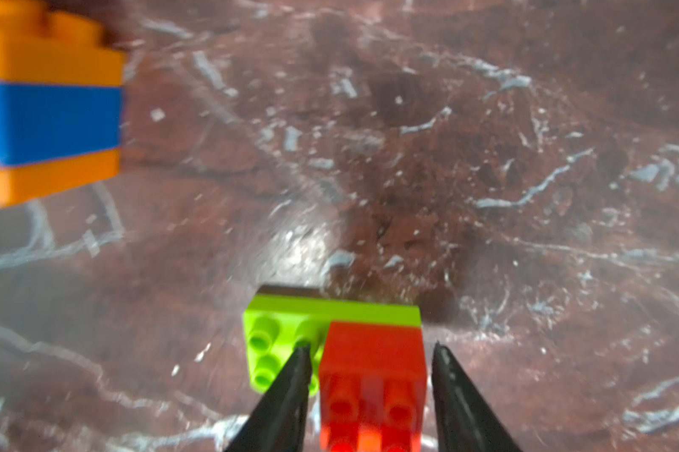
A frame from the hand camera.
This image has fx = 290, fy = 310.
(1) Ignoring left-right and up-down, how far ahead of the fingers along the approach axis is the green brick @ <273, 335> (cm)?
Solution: 0.7 centimetres
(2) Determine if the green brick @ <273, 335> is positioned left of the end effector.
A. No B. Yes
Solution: B.
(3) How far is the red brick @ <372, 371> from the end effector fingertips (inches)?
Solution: 0.6 inches
